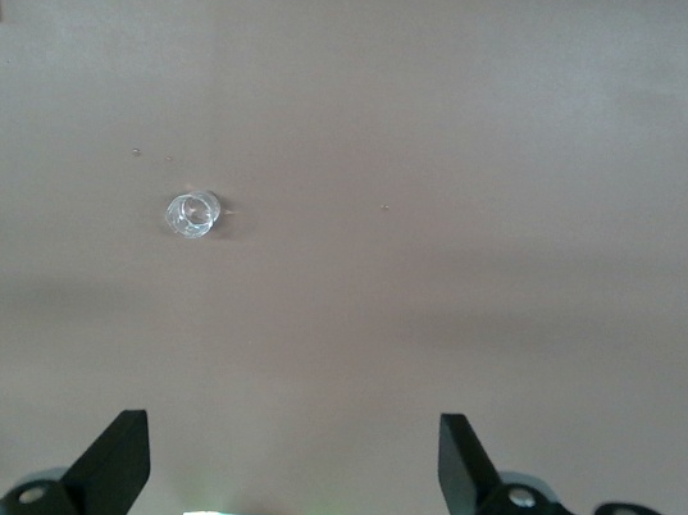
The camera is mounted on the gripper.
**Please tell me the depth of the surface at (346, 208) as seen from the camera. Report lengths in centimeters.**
59.7 centimeters.

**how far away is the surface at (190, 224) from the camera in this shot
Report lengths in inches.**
Depth: 23.2 inches.

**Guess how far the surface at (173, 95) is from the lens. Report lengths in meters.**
That's 0.550 meters.

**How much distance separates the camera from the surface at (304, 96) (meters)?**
Maybe 0.559 meters.

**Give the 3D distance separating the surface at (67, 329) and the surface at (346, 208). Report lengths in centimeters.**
It comes to 38.7 centimeters.

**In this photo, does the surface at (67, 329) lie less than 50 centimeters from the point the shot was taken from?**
No.

